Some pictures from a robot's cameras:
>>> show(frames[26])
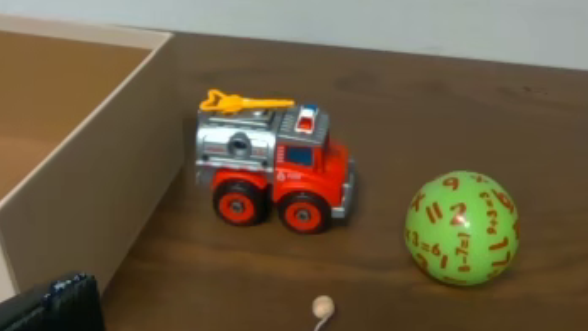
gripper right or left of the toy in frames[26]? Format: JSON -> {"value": "left"}
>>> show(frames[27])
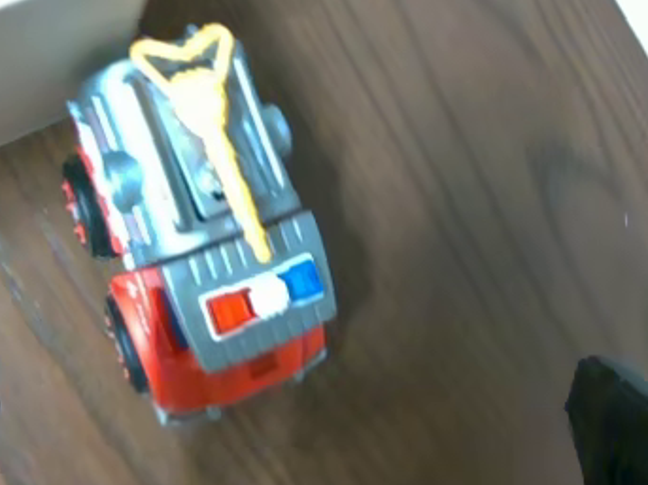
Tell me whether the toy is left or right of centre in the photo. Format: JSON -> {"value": "left"}
